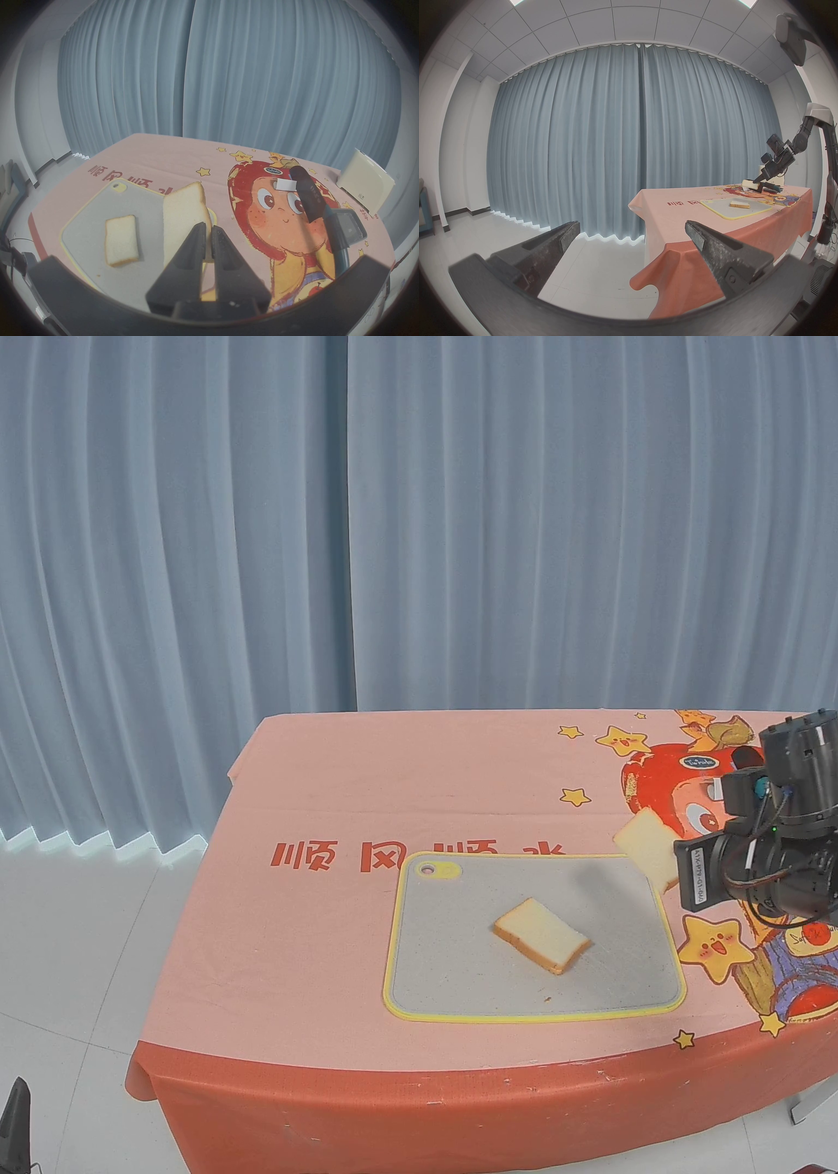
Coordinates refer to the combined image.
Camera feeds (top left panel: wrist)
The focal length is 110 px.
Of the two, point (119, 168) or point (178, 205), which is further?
point (119, 168)

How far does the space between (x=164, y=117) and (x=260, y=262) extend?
44.09 inches

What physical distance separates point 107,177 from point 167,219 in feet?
0.86

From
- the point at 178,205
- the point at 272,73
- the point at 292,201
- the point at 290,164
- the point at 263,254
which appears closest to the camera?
the point at 178,205

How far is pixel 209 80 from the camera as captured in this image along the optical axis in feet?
2.37

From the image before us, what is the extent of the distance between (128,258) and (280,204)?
28.9 centimetres

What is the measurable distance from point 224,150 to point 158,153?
0.23 metres

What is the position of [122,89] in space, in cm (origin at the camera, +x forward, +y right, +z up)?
(84.4, -90.9, 81.2)

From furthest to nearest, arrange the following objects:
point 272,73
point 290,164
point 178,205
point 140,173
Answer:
point 272,73, point 290,164, point 140,173, point 178,205

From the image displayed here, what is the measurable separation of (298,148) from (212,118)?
0.81 metres

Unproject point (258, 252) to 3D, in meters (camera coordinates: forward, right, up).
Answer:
(0.140, 0.075, -0.126)

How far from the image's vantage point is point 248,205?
0.21 m

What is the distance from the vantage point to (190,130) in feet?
3.11

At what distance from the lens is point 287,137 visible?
2.764ft

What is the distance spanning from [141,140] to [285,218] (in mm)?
555

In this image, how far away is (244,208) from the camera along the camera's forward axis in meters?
0.21

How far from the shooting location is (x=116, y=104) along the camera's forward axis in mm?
928

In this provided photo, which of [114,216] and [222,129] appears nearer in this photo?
[114,216]

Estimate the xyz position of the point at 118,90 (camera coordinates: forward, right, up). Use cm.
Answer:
(84.6, -96.5, 82.4)

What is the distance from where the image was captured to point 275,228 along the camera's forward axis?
17.3 cm

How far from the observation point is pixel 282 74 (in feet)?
1.92

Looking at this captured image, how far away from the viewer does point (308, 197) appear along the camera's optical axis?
19.5cm
